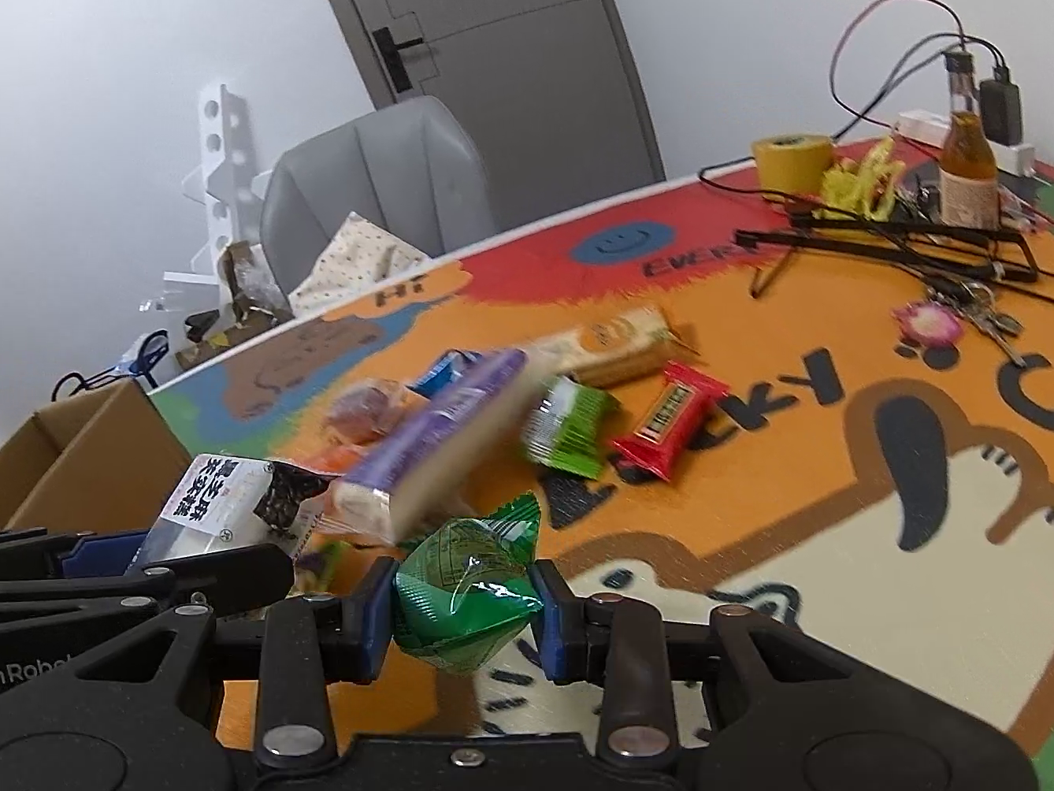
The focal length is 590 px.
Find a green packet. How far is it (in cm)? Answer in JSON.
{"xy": [465, 594], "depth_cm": 12.4}
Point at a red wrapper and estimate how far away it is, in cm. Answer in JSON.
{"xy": [688, 395], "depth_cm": 26.9}
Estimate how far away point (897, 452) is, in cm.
21.2
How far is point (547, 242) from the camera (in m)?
0.546
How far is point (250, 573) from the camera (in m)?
0.155
